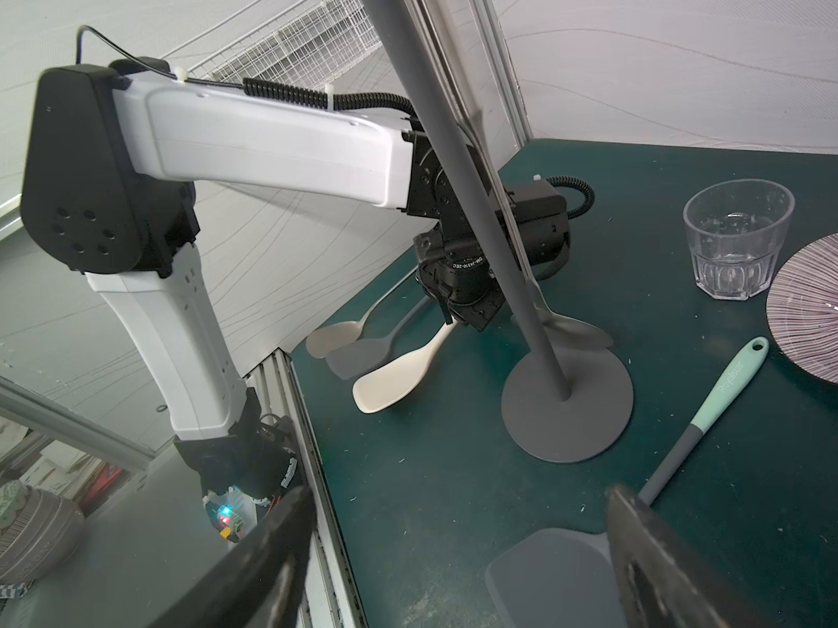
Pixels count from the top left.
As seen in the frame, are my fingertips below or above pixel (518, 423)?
below
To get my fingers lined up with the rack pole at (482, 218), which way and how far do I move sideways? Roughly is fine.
right: 17 millimeters
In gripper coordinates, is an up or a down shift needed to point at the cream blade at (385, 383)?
down
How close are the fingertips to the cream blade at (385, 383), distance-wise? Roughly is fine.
about 412 millimeters
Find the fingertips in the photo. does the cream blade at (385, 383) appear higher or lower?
higher
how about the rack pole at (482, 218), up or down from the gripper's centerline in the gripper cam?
up
